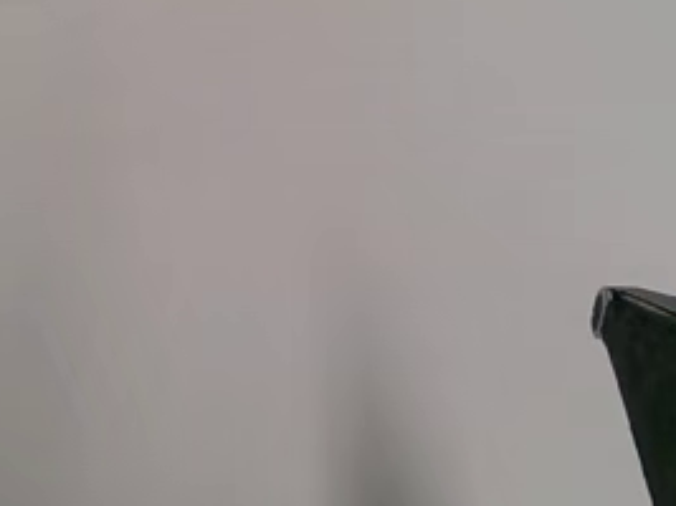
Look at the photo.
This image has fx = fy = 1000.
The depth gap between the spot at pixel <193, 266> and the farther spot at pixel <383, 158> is 27 mm.
